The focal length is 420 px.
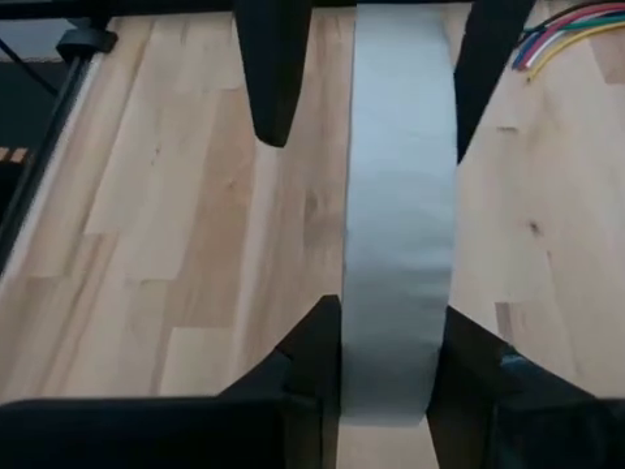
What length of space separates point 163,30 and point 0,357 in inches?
13.53

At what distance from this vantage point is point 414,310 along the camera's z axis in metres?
0.075

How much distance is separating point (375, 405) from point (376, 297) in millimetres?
24

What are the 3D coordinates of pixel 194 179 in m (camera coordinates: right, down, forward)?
(-0.098, -0.046, 0.357)

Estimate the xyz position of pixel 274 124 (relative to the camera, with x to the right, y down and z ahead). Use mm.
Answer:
(-8, -24, 94)

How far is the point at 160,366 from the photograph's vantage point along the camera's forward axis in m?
0.286

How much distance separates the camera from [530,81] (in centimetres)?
36.9

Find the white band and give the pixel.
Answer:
(400, 207)

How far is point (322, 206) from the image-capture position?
1.086ft

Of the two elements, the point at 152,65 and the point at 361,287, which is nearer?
the point at 361,287

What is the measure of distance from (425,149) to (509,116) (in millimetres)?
333

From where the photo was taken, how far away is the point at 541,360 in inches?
10.19

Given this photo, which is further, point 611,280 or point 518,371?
point 611,280

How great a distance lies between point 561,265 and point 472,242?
0.208 feet

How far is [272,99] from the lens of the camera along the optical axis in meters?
0.091

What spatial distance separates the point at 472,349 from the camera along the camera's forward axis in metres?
0.072

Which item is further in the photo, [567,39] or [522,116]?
[567,39]

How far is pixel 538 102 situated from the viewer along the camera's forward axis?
357 mm
